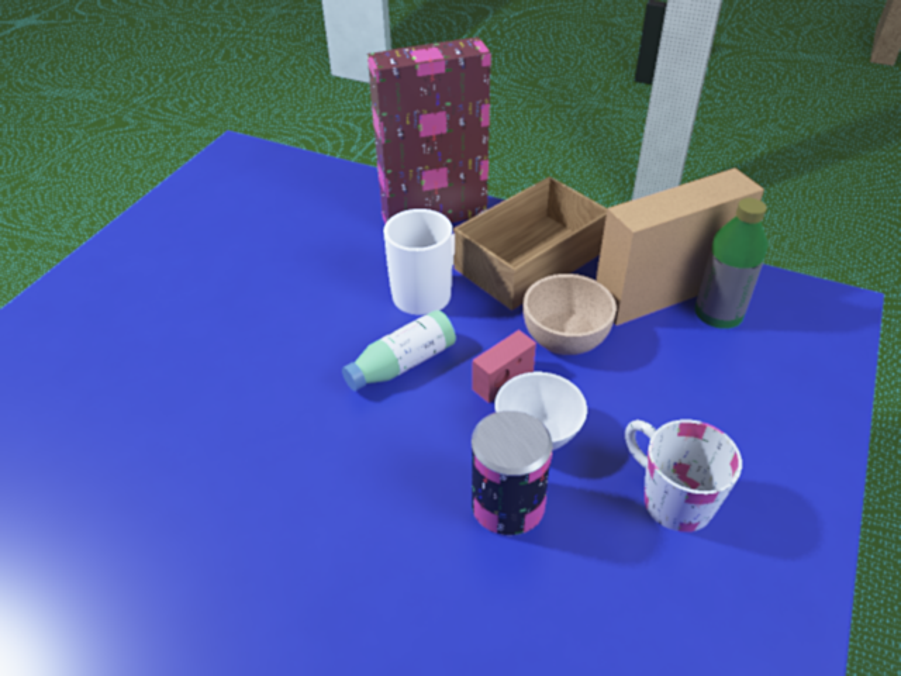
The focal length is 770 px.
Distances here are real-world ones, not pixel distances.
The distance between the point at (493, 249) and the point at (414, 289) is 0.170 metres.
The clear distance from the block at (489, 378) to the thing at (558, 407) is 0.021 metres.
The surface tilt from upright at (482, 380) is 0°.
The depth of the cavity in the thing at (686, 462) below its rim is 0.076 metres.
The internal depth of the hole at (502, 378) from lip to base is 0.006 metres.
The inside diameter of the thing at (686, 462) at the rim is 0.081 metres.
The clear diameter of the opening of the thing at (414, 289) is 0.075 metres.
